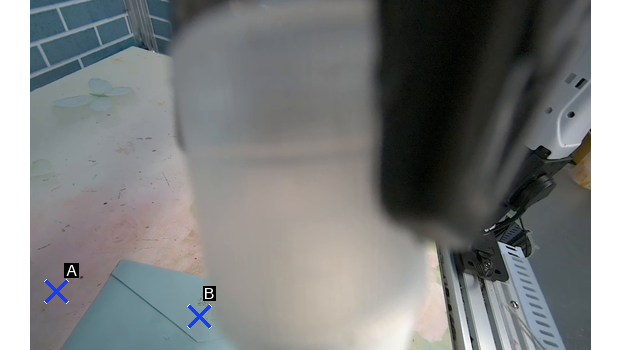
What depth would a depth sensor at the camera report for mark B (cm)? 24.3 cm.
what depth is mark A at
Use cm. 23.6 cm.
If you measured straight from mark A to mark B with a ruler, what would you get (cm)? 14.2 cm.
